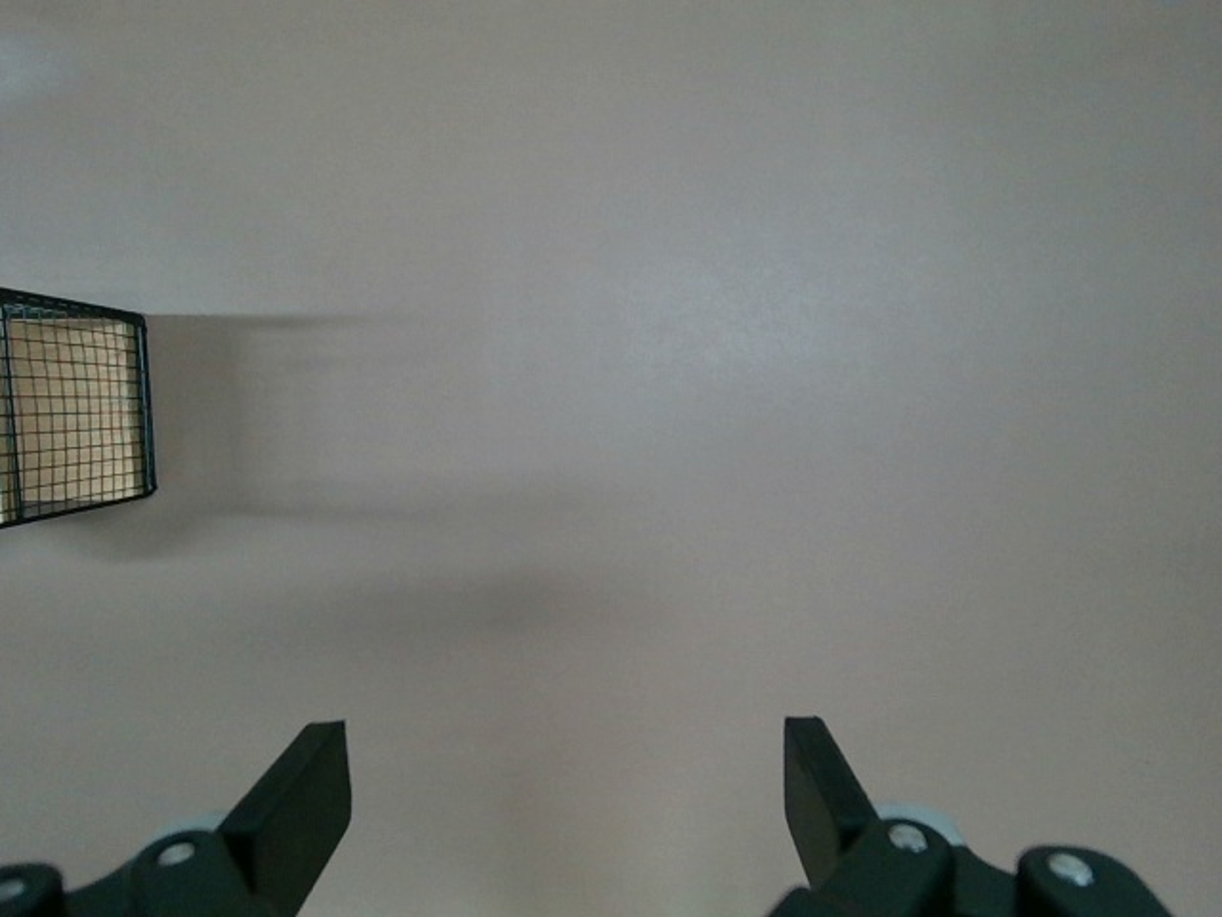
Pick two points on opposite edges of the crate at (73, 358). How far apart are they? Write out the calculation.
Real size ≈ 15.8 cm
Opposite edges: (78, 302), (78, 511)
Apparent size = 511 - 302 = 209 px
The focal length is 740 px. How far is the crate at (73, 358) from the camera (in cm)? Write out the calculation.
Distance from the camera = focal length · real size / apparent size = 740 · 15.8 / 209 = 55.9 cm
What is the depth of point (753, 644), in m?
0.653
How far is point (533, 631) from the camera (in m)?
0.655
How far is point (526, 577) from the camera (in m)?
0.650
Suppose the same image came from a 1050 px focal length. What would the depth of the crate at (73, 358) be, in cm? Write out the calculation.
Distance from the camera = focal length · real size / apparent size = 1050 · 15.8 / 209 = 79.4 cm
